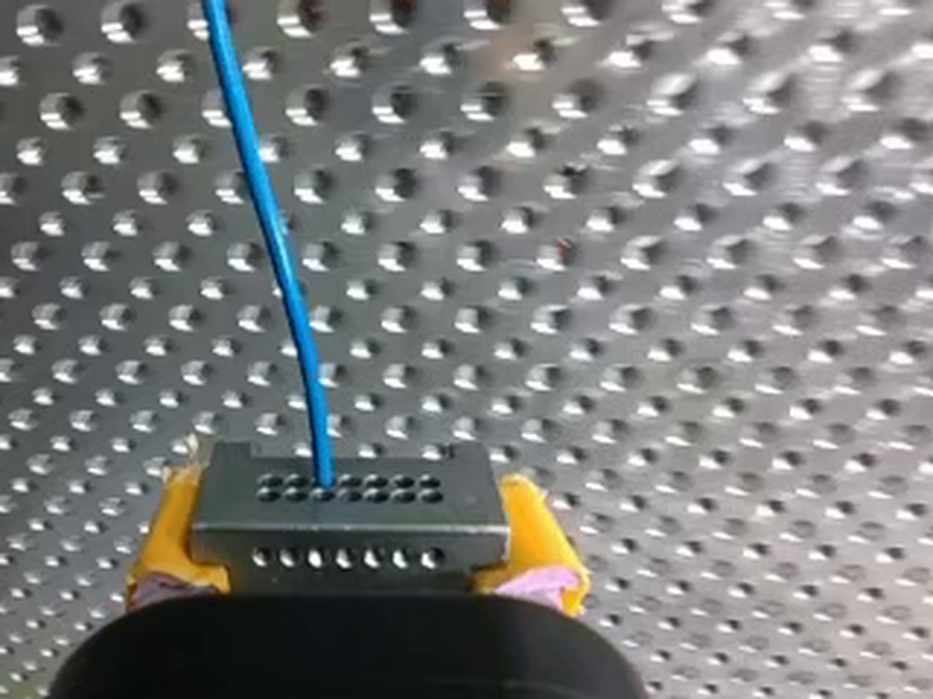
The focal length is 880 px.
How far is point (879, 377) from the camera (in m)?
0.23
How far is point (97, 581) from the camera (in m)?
0.33
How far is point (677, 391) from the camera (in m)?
0.24
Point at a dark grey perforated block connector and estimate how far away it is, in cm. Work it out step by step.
Location: (397, 531)
Opposite edges: (196, 516), (502, 516)
Size in pixels = 502 - 196 = 306 px
Physical size ~ 3.9 cm
Distance = focal length * physical size / size in pixels = 880 * 3.9 / 306 = 11.2 cm
